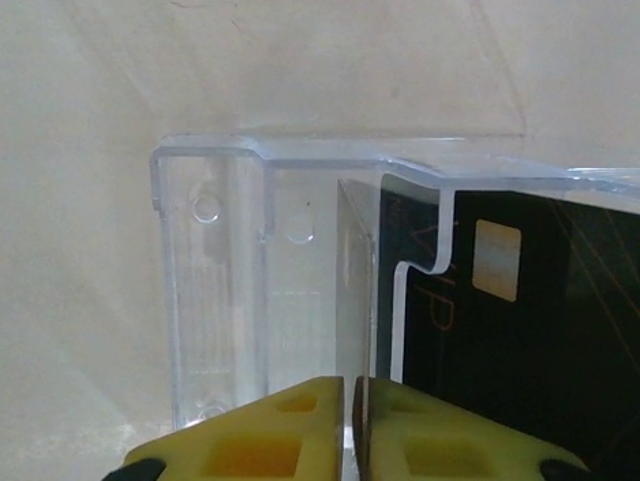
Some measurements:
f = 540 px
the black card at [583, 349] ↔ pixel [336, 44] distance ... 9.6 cm
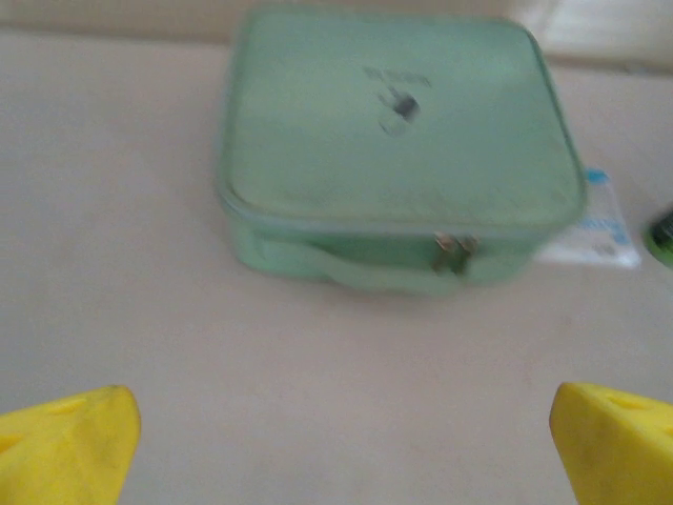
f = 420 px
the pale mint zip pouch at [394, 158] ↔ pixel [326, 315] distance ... 12.7 cm
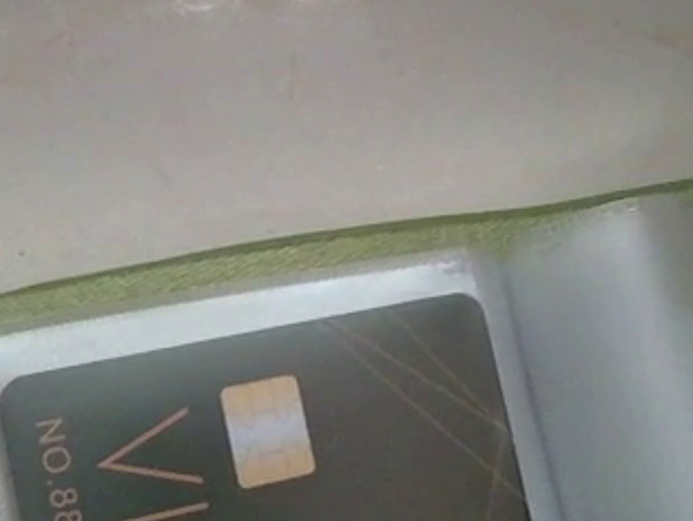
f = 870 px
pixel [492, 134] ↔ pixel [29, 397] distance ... 7.0 cm
